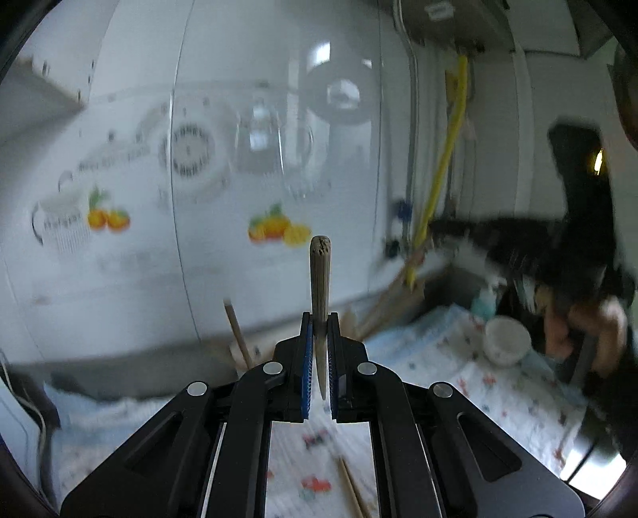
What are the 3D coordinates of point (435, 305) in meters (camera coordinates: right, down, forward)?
(0.320, 0.134, 0.626)

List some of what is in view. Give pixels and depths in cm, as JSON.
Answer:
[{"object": "white bowl", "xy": [507, 340], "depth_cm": 42.5}]

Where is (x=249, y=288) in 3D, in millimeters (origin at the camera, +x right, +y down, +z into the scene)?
(-107, 46, 351)

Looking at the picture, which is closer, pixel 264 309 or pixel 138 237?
pixel 138 237

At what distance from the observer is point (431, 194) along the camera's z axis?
44.4 centimetres

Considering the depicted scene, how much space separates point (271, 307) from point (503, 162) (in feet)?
1.992

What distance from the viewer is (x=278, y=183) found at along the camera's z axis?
323 millimetres

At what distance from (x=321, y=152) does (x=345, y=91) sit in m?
0.113

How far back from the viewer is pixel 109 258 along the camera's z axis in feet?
0.745

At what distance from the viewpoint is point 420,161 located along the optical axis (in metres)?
0.451

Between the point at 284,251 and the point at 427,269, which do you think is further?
the point at 427,269

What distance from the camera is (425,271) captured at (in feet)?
1.874

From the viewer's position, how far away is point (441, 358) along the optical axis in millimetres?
445

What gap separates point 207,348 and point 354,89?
1.518 feet

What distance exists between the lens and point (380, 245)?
46.4 centimetres

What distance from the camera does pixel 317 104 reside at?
0.308m

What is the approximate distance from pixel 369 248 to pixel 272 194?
21.4 centimetres

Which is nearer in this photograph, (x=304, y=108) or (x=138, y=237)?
(x=138, y=237)
